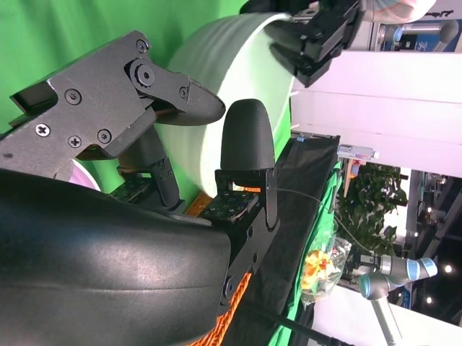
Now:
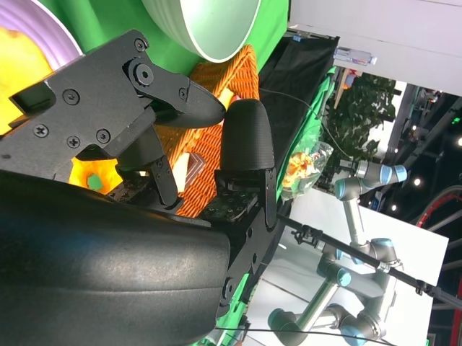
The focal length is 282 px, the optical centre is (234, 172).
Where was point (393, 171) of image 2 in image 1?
[421, 266]
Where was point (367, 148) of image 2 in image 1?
[385, 234]
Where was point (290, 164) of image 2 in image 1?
[307, 264]
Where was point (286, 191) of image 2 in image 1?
[307, 294]
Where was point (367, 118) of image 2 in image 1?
[379, 204]
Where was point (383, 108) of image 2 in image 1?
[393, 193]
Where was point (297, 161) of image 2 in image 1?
[315, 261]
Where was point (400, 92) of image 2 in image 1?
[406, 177]
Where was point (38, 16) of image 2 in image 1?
hidden
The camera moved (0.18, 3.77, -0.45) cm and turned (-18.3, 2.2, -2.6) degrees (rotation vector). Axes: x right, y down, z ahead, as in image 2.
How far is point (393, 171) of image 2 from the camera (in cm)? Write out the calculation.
In image 1: (421, 266)
Lens distortion: small
With the camera's turn undone = (421, 266) rotated by (18.3, -2.2, 2.6) degrees = (394, 179)
Parallax in y = 179 − 171 = 8 px, too small to triangulate
Depth by eye ≈ 116.2 cm
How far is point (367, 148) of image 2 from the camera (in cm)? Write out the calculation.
In image 1: (385, 234)
Lens distortion: small
With the camera's turn undone = (385, 234) rotated by (18.3, -2.2, 2.6) degrees = (367, 149)
Parallax in y = 149 − 148 = 1 px, too small to triangulate
Depth by eye ≈ 376.2 cm
